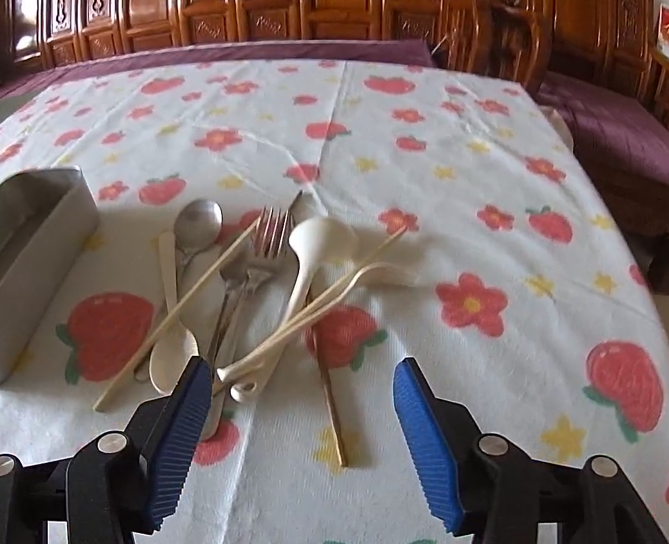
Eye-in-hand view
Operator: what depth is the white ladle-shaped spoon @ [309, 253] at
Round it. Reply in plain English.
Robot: The camera is separated from the white ladle-shaped spoon @ [309, 253] by 0.28 m.
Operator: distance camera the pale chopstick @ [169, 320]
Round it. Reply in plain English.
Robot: From the lens, the pale chopstick @ [169, 320] is about 0.25 m away.
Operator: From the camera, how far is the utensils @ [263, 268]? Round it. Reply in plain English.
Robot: As far as I can tell, the utensils @ [263, 268] are 0.29 m from the camera.
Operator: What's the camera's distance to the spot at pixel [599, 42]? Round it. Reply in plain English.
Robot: The spot at pixel [599, 42] lies at roughly 0.97 m from the camera.
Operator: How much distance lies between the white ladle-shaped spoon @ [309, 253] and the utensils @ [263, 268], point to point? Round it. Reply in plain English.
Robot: distance from the white ladle-shaped spoon @ [309, 253] to the utensils @ [263, 268] is roughly 0.04 m
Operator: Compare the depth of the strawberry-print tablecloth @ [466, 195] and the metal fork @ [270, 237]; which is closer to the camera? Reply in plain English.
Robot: For the strawberry-print tablecloth @ [466, 195] versus the metal fork @ [270, 237], closer to the camera is the metal fork.
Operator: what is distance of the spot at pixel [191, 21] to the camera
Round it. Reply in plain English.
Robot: In this image, the depth of the spot at pixel [191, 21] is roughly 1.14 m.
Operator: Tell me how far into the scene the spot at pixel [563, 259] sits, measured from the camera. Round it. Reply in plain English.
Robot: The depth of the spot at pixel [563, 259] is 0.31 m.
